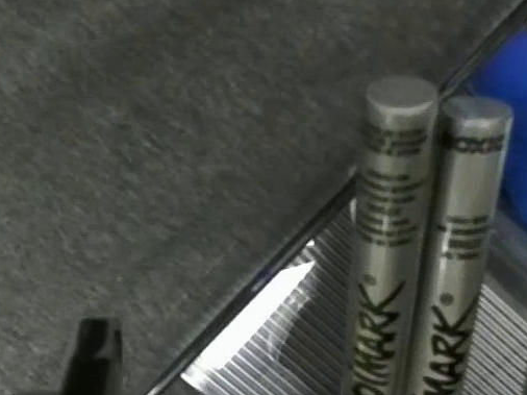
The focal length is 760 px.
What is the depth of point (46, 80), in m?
0.232
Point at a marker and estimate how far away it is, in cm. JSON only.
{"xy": [474, 120], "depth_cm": 17.9}
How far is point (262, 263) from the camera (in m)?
0.249
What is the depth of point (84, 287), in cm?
25.4
